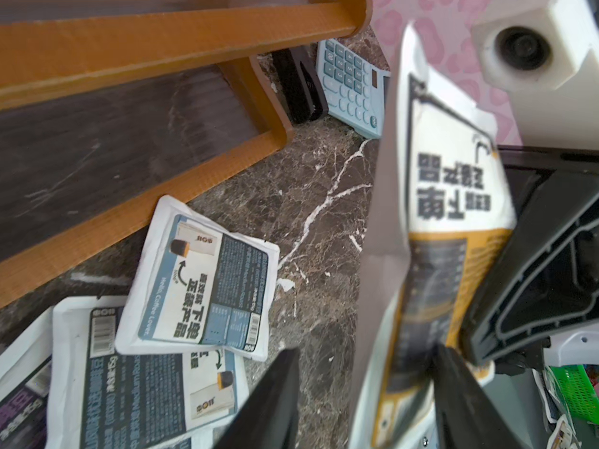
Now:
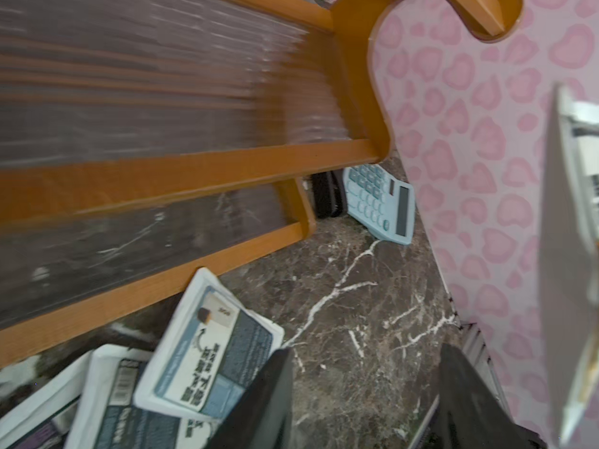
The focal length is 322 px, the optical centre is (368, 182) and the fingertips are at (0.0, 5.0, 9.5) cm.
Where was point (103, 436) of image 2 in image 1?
[93, 388]
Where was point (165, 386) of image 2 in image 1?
[151, 327]
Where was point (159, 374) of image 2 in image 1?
[141, 316]
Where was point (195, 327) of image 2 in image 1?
[172, 261]
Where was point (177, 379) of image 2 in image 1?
[164, 317]
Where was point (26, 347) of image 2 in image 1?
out of view
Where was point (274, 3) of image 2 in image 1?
out of view
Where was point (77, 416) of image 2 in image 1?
[54, 376]
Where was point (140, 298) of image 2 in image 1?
[94, 241]
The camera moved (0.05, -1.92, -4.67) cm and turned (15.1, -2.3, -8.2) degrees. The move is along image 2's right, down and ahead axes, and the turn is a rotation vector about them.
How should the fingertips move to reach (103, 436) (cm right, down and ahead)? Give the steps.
Match in image 1: (93, 388)
Lens distortion: small
With the camera's turn undone = (93, 388) rotated by (-15.1, 2.3, 8.2) degrees = (21, 469)
Disparity in x = 21 - 103 = -82 px
Pixels from centre = 21 - 368 = -347 px
Depth = (focal length * move right - pixels from centre * move ahead) / disparity = (322 * 0.05 - (-347) * (-4.67)) / (-82) = (16.1 - 1620.49) / (-82) = -1604.39 / (-82) = 19.6 cm
Right of the camera ~ -16.2 cm
Down from the camera ~ 14.6 cm
From the fingertips = (right, down, depth) - fingertips = (-16.2, 14.6, 19.6) - (0.0, 5.0, 9.5) = (-16.2, 9.6, 10.1) cm
Would closing now pinch that exact spot? no
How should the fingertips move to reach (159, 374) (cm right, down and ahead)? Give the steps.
Match in image 1: (141, 316)
Lens distortion: small
With the camera's turn undone = (141, 316) rotated by (-15.1, 2.3, 8.2) degrees = (104, 384)
Disparity in x = 104 - 159 = -55 px
Pixels from centre = 104 - 368 = -264 px
Depth = (focal length * move right - pixels from centre * move ahead) / disparity = (322 * 0.05 - (-264) * (-4.67)) / (-55) = (16.1 - 1232.88) / (-55) = -1216.78 / (-55) = 22.1 cm
Right of the camera ~ -14.4 cm
Down from the camera ~ 12.4 cm
From the fingertips = (right, down, depth) - fingertips = (-14.4, 12.4, 22.1) - (0.0, 5.0, 9.5) = (-14.4, 7.4, 12.6) cm
Would closing now pinch that exact spot? no
